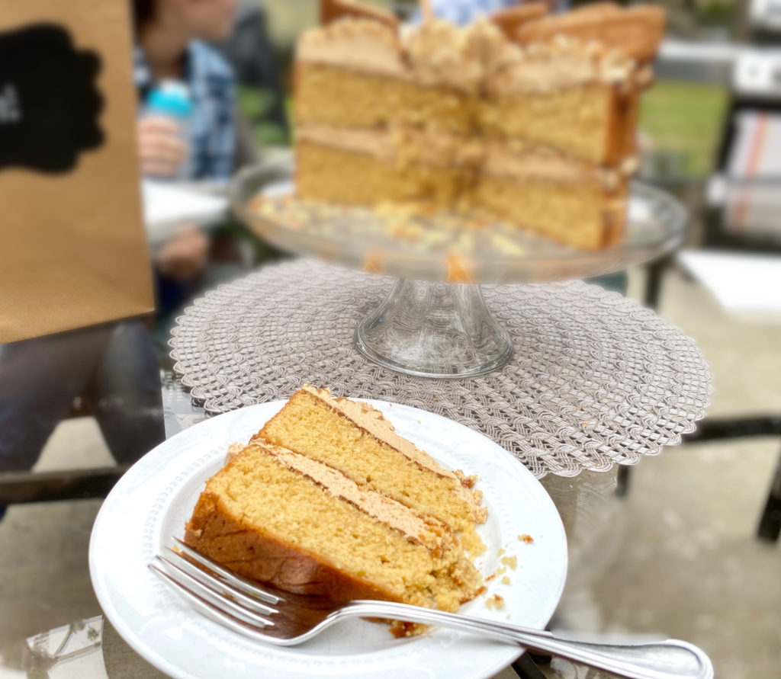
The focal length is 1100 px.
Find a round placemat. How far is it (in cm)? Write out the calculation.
Position in the image: (521, 405)
Opposite edges: (173, 330), (708, 396)
Apparent span = √((708 - 173)² + (396 - 330)²) = 539 px
True span ≈ 34.1 cm
Distance from the camera = focal length × true span / apparent span = 1100 × 34.1 / 539 = 69.6 cm
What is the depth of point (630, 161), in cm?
72.3
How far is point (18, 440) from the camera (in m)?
0.65
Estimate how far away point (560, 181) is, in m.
0.77
